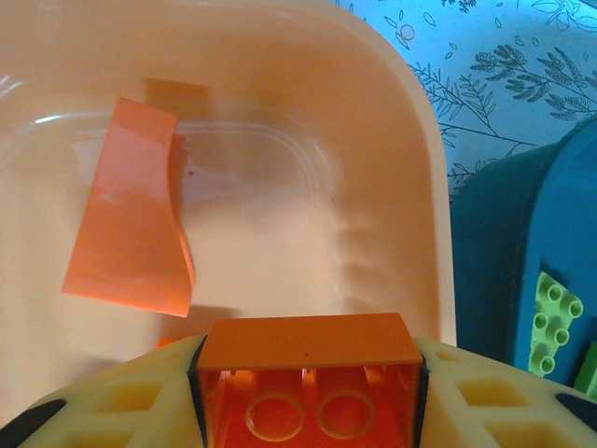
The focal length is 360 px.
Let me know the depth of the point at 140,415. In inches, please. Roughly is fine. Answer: Depth: 2 in.
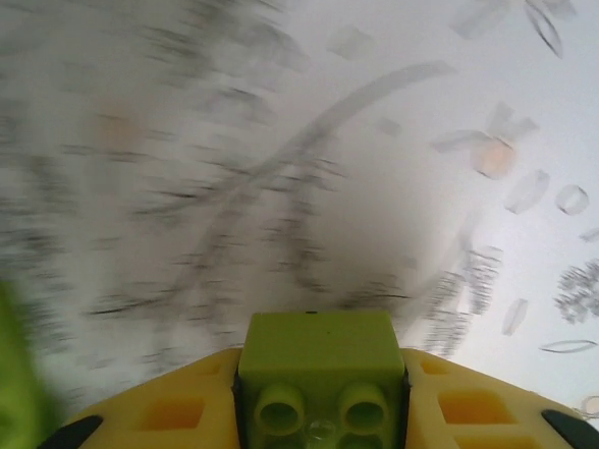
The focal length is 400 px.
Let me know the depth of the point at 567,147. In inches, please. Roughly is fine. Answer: Depth: 4 in.
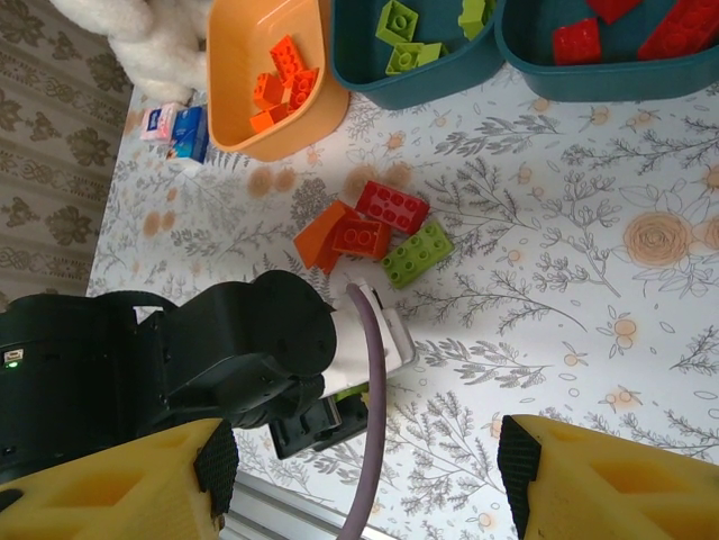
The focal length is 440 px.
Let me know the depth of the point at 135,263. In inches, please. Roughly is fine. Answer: Depth: 25 in.
